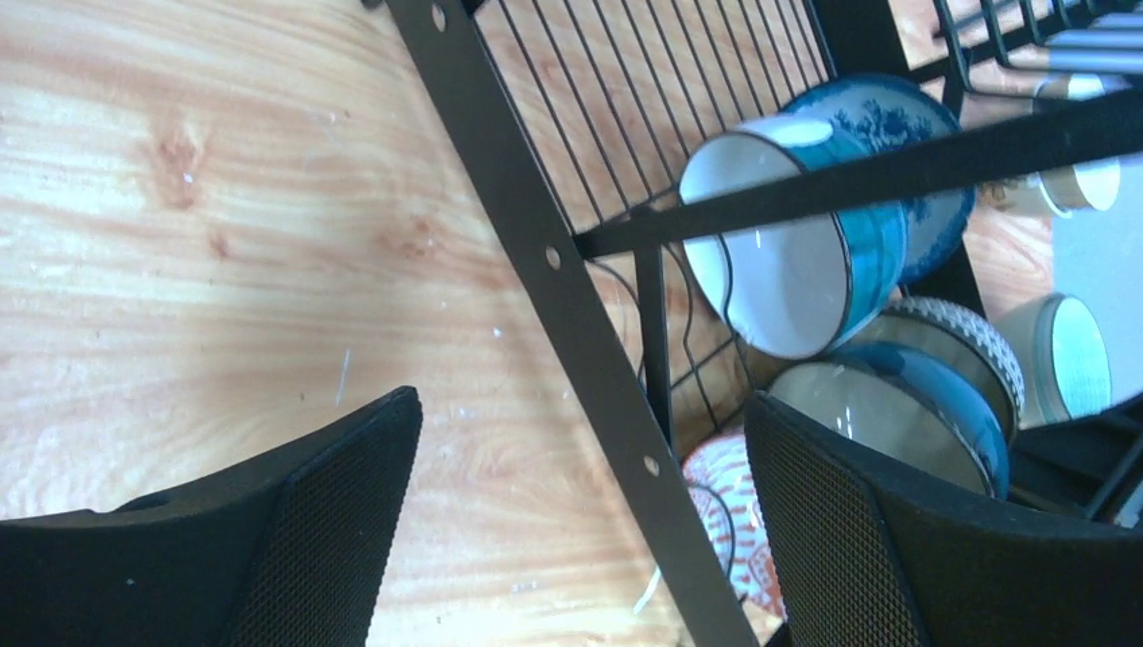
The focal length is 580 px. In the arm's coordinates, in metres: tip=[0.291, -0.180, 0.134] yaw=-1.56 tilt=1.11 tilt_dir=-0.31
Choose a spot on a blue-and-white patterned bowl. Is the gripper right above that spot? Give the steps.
Blue-and-white patterned bowl: at (871, 104)
Spot straight below the gripper: (425, 402)
Offset right in the picture ≈ 0.163 m
Offset up in the picture ≈ 0.139 m
Picture right, in the arm's axes = (cos(yaw), sin(yaw)) = (cos(-1.56), sin(-1.56)) = (0.011, -1.000)
Picture up, in the arm's axes = (-sin(yaw), cos(yaw)) = (1.000, 0.011)
Move = offset right · picture right + offset up · picture up = 0.163 · (0.011, -1.000) + 0.139 · (1.000, 0.011) = (0.141, -0.161) m
Goal = tip + move = (0.291, -0.180) + (0.141, -0.161) = (0.432, -0.341) m
Length of the move = √(0.141² + (-0.161)²) = 0.214 m
Lined up (within 0.02 m)? 0.214 ≥ 0.02, so no
